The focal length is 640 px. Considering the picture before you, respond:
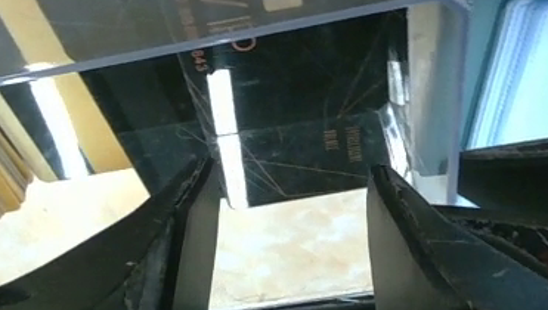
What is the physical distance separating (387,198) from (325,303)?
20.0 centimetres

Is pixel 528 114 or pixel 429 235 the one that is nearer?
pixel 429 235

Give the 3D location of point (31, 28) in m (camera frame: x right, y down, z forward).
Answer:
(-0.054, -0.028, 0.142)

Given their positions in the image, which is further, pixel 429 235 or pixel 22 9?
pixel 22 9

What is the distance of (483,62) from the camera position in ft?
0.63

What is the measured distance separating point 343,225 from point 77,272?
0.18m

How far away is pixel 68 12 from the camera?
140 mm

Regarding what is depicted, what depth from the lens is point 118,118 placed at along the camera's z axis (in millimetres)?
171

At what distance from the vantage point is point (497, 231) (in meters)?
0.12

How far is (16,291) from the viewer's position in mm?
78

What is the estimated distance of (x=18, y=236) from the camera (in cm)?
24.9

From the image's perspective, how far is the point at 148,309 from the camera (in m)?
0.08

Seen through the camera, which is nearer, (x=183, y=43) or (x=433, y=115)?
(x=183, y=43)

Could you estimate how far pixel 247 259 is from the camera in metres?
0.27

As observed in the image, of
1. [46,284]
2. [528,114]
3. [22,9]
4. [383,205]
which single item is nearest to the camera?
[46,284]

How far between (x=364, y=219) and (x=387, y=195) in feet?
0.46

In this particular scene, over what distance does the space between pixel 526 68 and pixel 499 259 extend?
4.38 inches

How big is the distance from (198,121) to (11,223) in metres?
0.12

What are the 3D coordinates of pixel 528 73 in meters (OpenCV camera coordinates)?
(0.076, -0.025, 0.188)

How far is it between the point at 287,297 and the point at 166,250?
8.30 inches

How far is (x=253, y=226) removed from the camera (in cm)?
25.6

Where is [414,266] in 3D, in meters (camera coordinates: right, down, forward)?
(0.020, 0.015, 0.090)

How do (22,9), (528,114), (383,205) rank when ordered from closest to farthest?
1. (383,205)
2. (22,9)
3. (528,114)
